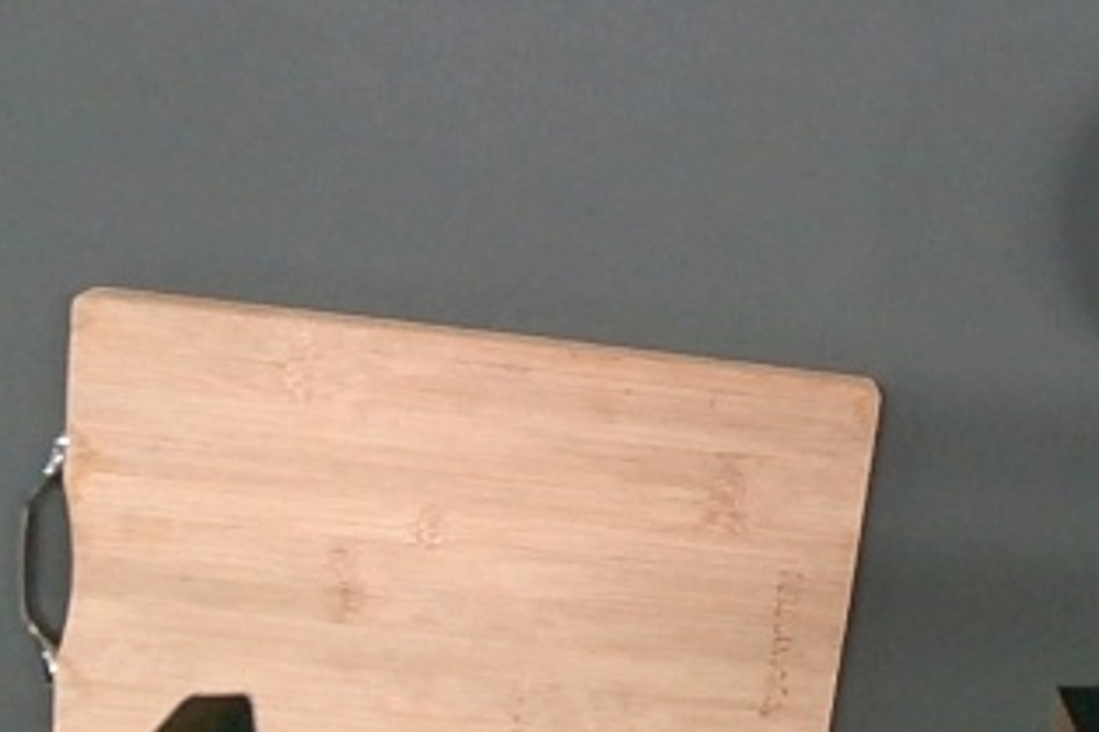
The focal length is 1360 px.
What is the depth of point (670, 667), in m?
0.585
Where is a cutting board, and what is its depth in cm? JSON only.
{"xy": [519, 583], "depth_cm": 57.5}
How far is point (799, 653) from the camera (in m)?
0.586
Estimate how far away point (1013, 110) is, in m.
0.565
